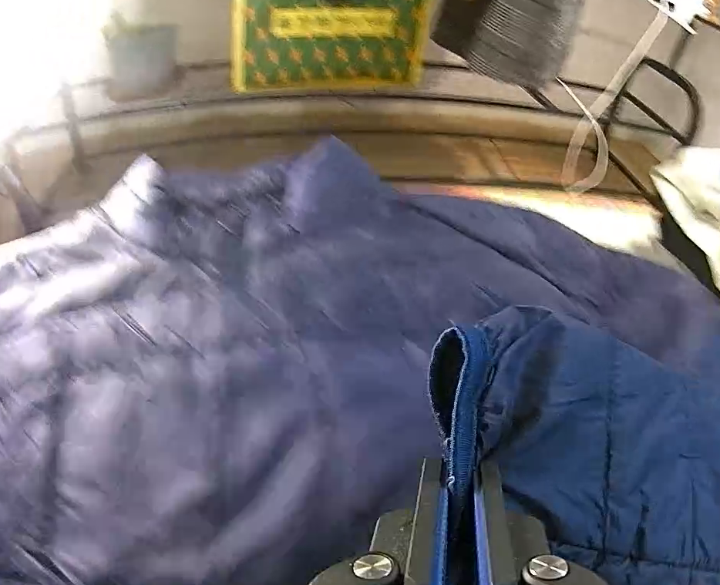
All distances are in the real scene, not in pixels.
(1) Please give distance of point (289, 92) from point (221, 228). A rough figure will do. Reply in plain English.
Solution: It's about 28 inches.
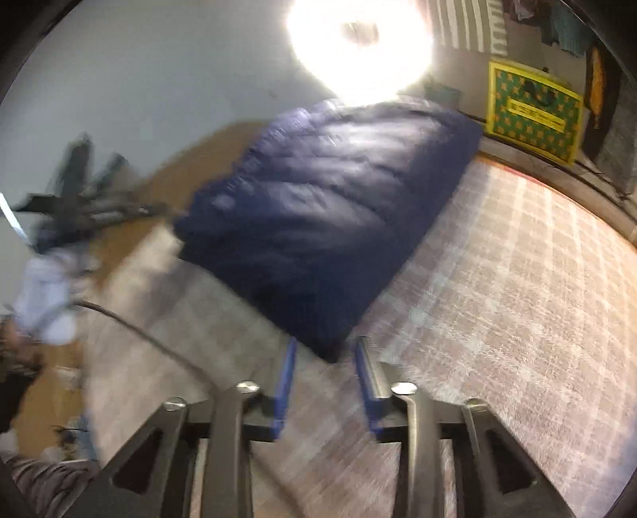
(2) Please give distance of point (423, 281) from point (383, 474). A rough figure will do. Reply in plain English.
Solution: It's about 6 inches.
